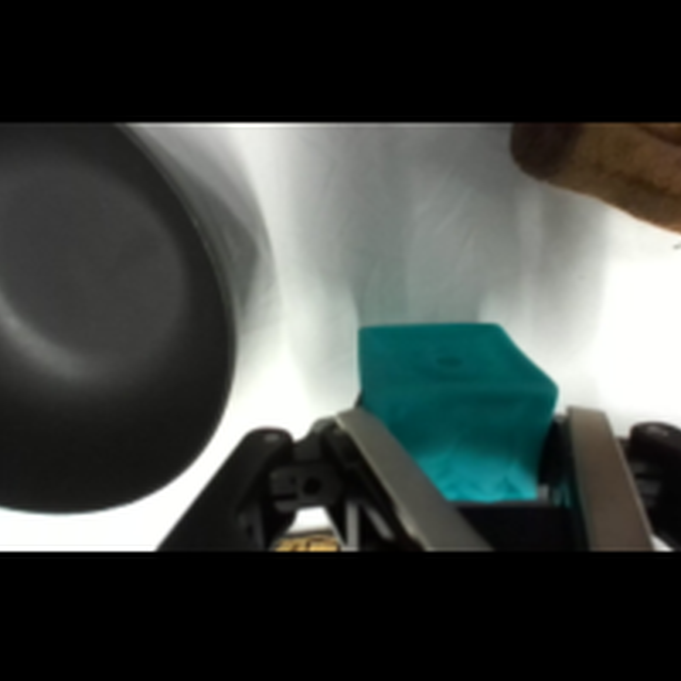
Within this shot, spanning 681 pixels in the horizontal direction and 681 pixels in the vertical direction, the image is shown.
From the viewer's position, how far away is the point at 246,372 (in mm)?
211

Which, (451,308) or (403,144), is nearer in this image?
(403,144)

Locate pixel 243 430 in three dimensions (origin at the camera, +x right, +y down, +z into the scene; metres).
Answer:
(-0.053, 0.049, 0.225)

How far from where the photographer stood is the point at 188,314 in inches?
7.79

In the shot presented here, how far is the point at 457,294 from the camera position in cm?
18.7

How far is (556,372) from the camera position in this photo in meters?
0.199

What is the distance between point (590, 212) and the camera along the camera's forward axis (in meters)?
0.169

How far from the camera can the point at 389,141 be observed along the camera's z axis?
0.537 feet

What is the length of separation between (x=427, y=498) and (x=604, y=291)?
0.154 metres

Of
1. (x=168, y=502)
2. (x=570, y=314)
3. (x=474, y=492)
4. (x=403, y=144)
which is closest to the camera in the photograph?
(x=474, y=492)

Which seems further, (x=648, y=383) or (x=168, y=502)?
(x=168, y=502)

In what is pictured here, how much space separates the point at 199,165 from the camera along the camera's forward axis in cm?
17.3

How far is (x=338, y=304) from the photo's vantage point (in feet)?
0.633

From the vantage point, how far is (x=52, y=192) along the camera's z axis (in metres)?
0.181

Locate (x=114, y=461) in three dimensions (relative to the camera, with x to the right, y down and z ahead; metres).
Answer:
(-0.103, 0.055, 0.191)

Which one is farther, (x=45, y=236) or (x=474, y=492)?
(x=45, y=236)

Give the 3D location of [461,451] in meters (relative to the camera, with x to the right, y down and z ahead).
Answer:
(0.035, 0.032, 0.119)

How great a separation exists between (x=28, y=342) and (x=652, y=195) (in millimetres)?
272

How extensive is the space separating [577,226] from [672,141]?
0.041m

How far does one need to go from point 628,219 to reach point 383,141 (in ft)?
0.352

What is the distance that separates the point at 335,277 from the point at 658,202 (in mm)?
122

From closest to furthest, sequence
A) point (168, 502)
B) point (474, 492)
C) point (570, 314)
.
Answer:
1. point (474, 492)
2. point (570, 314)
3. point (168, 502)

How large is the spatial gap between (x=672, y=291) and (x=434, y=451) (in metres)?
0.145
